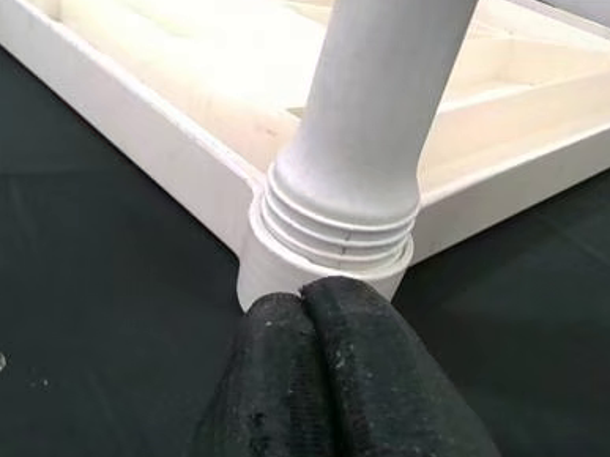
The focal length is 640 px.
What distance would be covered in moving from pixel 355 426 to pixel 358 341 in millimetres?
12

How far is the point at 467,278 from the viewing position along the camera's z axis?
24.0cm

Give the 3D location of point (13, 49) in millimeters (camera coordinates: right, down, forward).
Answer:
(-144, -88, 310)

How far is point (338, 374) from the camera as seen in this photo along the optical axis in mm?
70

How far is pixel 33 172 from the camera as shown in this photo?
242mm

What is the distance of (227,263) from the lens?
0.728ft

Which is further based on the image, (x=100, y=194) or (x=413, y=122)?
(x=100, y=194)

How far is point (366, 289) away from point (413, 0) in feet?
0.266

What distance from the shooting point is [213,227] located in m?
0.222

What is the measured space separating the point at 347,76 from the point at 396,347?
9.3 centimetres

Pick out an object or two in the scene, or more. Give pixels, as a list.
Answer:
- socket (320,273)

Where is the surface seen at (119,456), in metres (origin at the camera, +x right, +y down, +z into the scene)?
(-0.046, 0.056, 0.153)

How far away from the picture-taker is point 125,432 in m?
0.159

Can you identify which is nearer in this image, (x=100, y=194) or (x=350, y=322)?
(x=350, y=322)

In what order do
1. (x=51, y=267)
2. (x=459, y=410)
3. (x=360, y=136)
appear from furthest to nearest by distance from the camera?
1. (x=51, y=267)
2. (x=360, y=136)
3. (x=459, y=410)

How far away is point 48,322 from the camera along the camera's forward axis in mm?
182

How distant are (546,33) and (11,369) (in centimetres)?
43.2

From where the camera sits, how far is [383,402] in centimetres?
6.5
